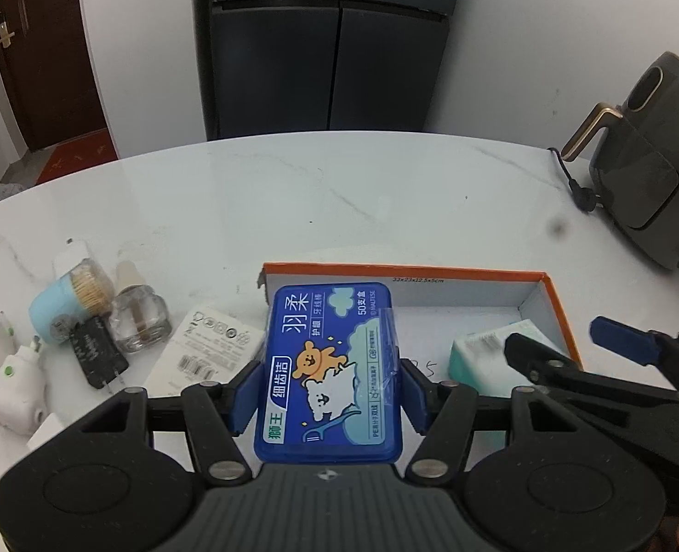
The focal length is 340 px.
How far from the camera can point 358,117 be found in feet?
3.965

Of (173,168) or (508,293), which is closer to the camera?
(508,293)

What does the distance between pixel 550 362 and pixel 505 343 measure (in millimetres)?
40

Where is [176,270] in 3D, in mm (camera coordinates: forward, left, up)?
(272, 139, 6)

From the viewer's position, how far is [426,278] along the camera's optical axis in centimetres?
24.5

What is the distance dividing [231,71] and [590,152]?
1.034m

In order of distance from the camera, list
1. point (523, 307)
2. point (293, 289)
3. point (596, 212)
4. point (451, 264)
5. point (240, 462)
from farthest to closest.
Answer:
1. point (596, 212)
2. point (451, 264)
3. point (523, 307)
4. point (293, 289)
5. point (240, 462)

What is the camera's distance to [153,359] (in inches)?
8.76

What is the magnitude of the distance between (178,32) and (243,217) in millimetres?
888

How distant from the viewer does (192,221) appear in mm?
307

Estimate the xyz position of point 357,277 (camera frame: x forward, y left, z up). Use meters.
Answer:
(0.237, -0.013, -0.001)

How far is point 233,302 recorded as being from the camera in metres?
0.260

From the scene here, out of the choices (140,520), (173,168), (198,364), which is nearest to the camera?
(140,520)

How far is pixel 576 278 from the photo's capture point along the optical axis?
0.325m

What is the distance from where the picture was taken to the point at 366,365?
0.443ft

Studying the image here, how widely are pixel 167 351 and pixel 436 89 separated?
55.15 inches

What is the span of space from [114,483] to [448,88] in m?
1.427

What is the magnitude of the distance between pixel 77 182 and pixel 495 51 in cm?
115.3

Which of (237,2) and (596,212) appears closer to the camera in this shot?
(596,212)

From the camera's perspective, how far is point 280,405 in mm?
126

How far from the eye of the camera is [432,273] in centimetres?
24.2

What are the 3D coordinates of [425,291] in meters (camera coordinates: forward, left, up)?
(0.255, -0.065, -0.011)

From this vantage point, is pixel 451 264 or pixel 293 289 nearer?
pixel 293 289
